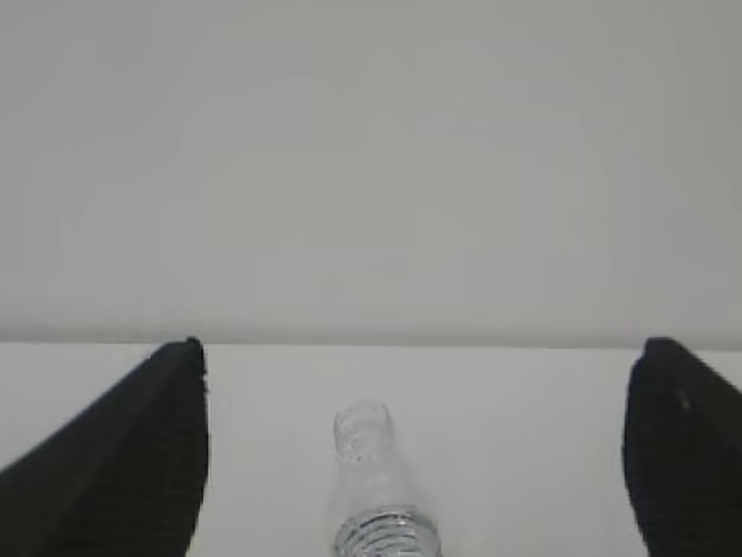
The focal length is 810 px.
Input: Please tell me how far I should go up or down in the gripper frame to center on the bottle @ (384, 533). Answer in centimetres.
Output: Down 25.5 cm
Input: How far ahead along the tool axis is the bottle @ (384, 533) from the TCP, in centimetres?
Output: 20.8 cm
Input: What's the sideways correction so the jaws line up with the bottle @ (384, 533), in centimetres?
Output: Left 1.1 cm
